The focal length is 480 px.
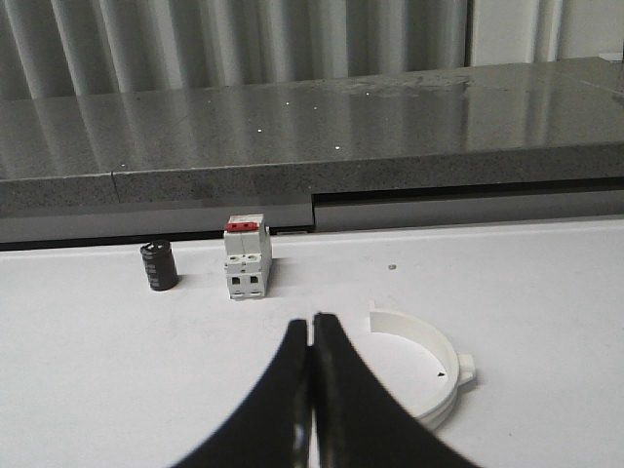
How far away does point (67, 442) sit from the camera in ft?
1.11

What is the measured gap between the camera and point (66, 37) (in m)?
1.05

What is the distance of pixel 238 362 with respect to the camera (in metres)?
0.40

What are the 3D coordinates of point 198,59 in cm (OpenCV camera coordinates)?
(-24.8, -36.5, 108.4)

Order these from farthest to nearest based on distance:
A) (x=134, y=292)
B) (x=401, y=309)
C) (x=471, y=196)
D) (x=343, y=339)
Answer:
(x=471, y=196) → (x=134, y=292) → (x=401, y=309) → (x=343, y=339)

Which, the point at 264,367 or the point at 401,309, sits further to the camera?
the point at 401,309

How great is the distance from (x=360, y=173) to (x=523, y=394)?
0.938 ft

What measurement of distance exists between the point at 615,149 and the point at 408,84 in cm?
46.2

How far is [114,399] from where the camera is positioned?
0.37 meters

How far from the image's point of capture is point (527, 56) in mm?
1032

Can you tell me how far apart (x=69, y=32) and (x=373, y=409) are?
119.7 cm

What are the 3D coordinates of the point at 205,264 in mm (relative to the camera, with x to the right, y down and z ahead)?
(-119, 48, 550)

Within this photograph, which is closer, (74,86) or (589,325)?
(589,325)

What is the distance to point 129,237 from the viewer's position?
609 mm

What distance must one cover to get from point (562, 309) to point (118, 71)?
100.7cm

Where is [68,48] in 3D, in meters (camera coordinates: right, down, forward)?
(-0.527, -0.383, 1.064)

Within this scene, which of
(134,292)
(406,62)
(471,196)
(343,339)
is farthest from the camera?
(406,62)

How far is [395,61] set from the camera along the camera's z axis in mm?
1036

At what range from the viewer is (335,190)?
0.56 meters

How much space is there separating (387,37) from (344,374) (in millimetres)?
1047

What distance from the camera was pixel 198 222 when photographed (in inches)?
23.32

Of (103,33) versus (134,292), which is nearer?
(134,292)

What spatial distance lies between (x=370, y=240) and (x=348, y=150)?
0.360ft
